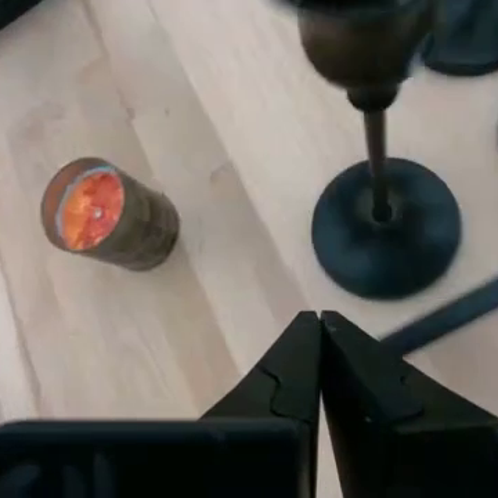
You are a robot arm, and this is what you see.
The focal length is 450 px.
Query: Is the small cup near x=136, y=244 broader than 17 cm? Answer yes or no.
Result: no
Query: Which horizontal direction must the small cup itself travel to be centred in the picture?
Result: right
